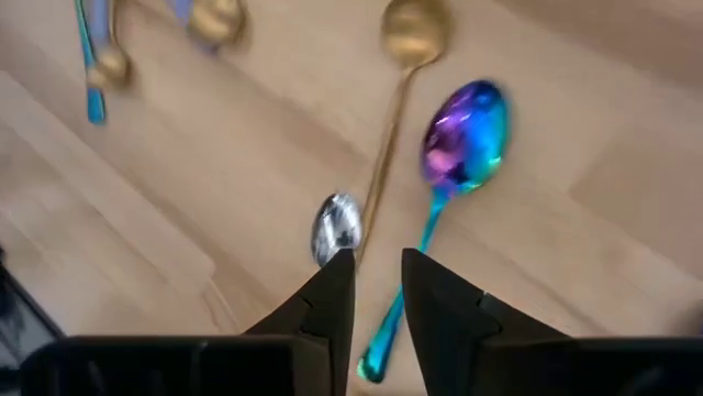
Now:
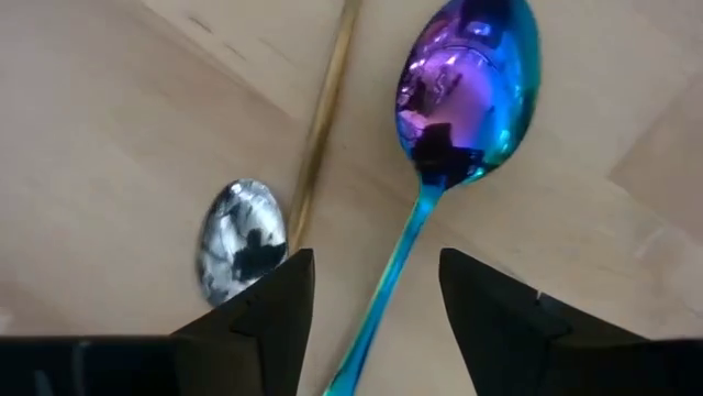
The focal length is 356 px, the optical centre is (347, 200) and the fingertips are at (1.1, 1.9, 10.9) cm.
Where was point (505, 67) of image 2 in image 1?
[494, 124]
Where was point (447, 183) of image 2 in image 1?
[451, 194]
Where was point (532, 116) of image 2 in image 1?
[509, 153]
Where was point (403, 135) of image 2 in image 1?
[424, 167]
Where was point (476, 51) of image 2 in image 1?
[477, 114]
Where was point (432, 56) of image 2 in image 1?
[450, 117]
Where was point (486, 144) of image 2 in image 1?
[476, 171]
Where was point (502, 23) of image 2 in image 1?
[495, 98]
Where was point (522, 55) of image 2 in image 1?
[503, 117]
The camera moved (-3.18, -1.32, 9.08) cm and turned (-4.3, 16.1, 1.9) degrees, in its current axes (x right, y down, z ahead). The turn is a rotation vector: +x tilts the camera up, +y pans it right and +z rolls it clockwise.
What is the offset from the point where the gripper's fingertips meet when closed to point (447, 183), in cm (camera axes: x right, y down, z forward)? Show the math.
Match in image 1: (451, 194)
Lens distortion: small
Corrected for the turn = (451, 194) rotated by (4.3, -16.1, -1.9) degrees = (348, 166)
Disparity in x = 348 - 447 = -99 px
Pixels from centre = 348 - 347 = 1 px
Depth = (focal length × move right - pixels from centre × move ahead) / disparity = (356 × (-3.18) - 1 × 9.08) / (-99) = (-1132.08 - 9.08) / (-99) = -1141.16 / (-99) = 11.5 cm
Right of the camera = (x - centre x) × depth / focal length = (447 - 347) × 11.5 / 356 = 3.2 cm
Down from the camera = (y - centre y) × depth / focal length = (183 - 200) × 11.5 / 356 = -0.5 cm
From the fingertips = (right, down, depth) - fingertips = (3.2, -0.5, 11.5) - (1.1, 1.9, 10.9) = (2.1, -2.4, 0.6) cm
Would closing now pinch that exact spot? no
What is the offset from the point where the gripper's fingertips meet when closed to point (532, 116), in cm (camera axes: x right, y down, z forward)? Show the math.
Match in image 1: (509, 153)
Lens distortion: small
Corrected for the turn = (509, 153) rotated by (4.3, -16.1, -1.9) degrees = (399, 127)
Disparity in x = 399 - 532 = -133 px
Pixels from centre = 399 - 347 = 52 px
Depth = (focal length × move right - pixels from centre × move ahead) / disparity = (356 × (-3.18) - 52 × 9.08) / (-133) = (-1132.08 - 472.16) / (-133) = -1604.24 / (-133) = 12.1 cm
Right of the camera = (x - centre x) × depth / focal length = (532 - 347) × 12.1 / 356 = 6.3 cm
Down from the camera = (y - centre y) × depth / focal length = (116 - 200) × 12.1 / 356 = -2.9 cm
From the fingertips = (right, down, depth) - fingertips = (6.3, -2.9, 12.1) - (1.1, 1.9, 10.9) = (5.2, -4.8, 1.2) cm
Would closing now pinch that exact spot? no
